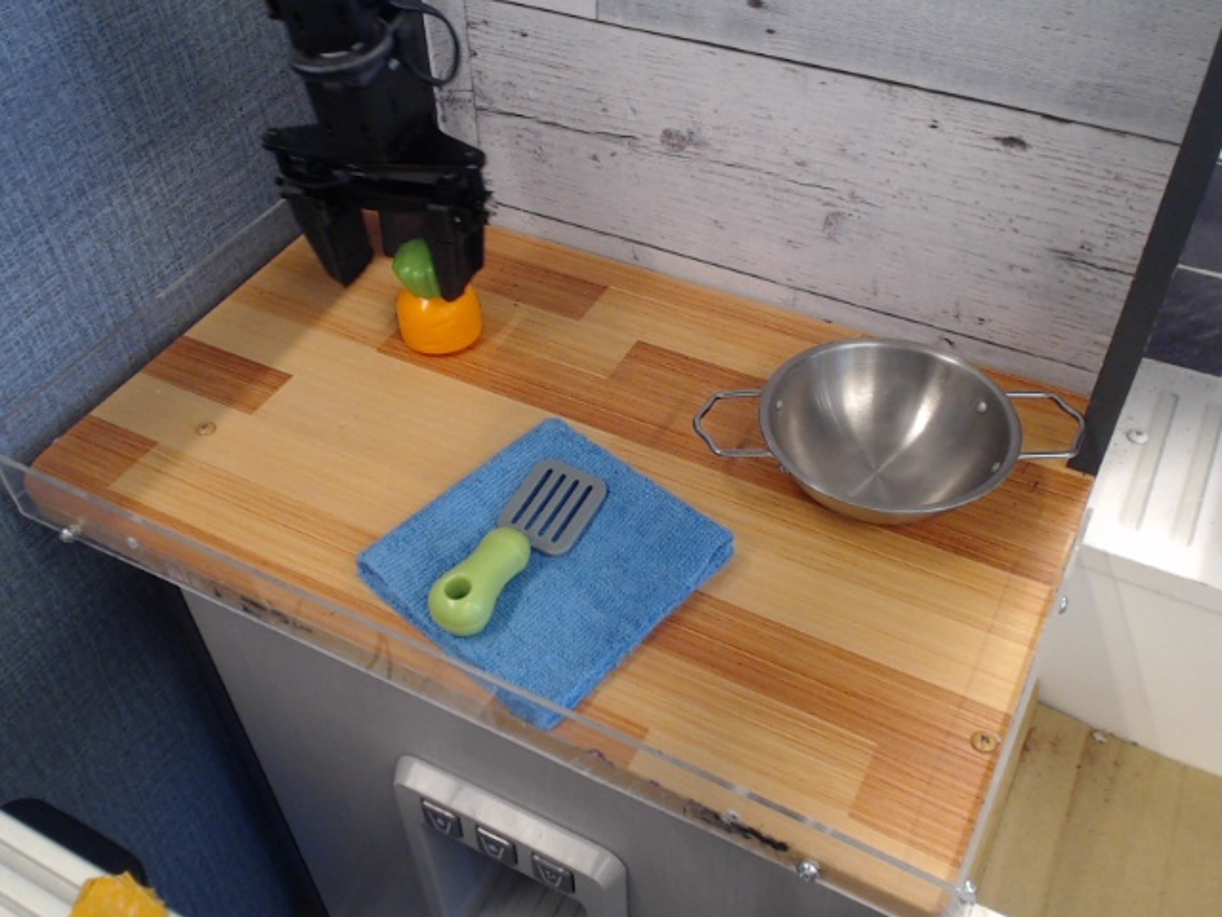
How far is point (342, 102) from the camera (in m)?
0.44
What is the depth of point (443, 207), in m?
0.46
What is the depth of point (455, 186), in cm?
46.3
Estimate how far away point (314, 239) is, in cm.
50.2
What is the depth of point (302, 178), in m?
0.49
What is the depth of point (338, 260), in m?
0.51
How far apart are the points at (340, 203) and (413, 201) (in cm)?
3.8
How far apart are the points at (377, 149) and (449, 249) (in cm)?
4.8
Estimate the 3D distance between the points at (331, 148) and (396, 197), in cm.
3.2
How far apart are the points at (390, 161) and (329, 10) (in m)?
0.06
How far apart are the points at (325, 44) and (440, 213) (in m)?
0.07
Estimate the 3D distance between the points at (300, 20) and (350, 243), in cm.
11.4
